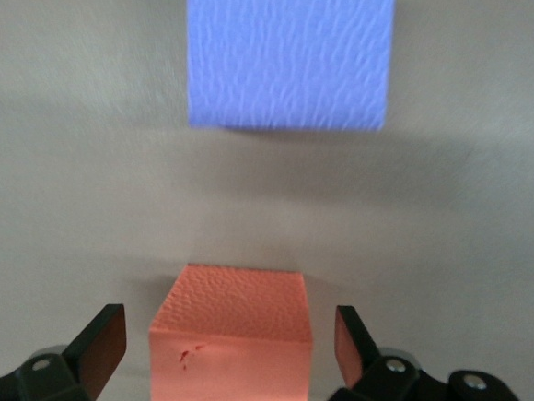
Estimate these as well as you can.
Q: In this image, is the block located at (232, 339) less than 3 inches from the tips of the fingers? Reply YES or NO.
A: YES
